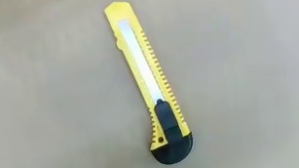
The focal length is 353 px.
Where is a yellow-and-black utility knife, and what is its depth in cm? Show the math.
Pixel: (149, 83)
Edges: (125, 2), (178, 163)
Size in the image = √((178 - 125)² + (163 - 2)²) = 169 px
Actual size ≈ 14.4 cm
Depth = focal length × actual size / size in the image = 353 × 14.4 / 169 = 30.1 cm
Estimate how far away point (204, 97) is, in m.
0.298
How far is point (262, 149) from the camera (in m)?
0.299
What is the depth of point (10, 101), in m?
0.316
